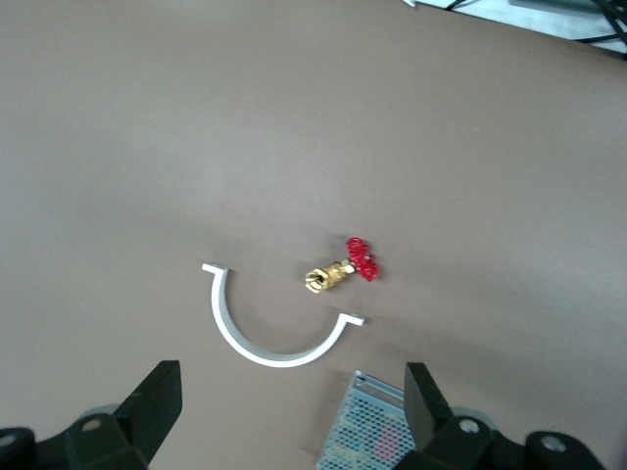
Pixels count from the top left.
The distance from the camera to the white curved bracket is 45.2 centimeters.
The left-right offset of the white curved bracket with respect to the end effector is 8.9 centimeters left.
